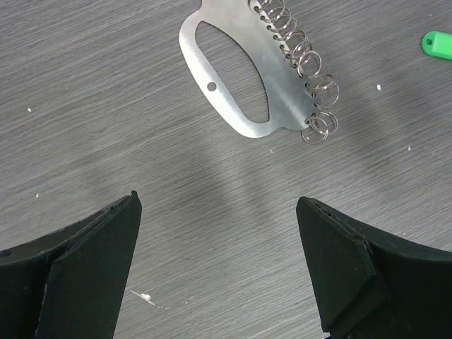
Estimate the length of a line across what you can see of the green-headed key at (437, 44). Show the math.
Actual size ≈ 2.2 cm
Opposite edges: (435, 56), (440, 31)
Apparent size = √((440 - 435)² + (56 - 31)²) = 25 px
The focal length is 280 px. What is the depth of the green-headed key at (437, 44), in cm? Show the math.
Depth = focal length · actual size / apparent size = 280 · 2.2 / 25 = 24.6 cm
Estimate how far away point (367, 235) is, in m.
0.09
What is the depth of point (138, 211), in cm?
14.7
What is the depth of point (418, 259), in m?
0.06
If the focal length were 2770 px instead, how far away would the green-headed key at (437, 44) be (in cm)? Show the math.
Depth = focal length · actual size / apparent size = 2770 · 2.2 / 25 = 243.8 cm
